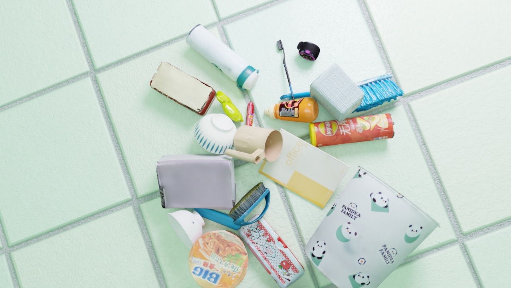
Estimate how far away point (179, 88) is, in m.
0.978
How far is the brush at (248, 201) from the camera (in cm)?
96.4
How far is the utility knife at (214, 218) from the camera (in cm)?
101.3
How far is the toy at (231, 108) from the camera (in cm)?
100.6
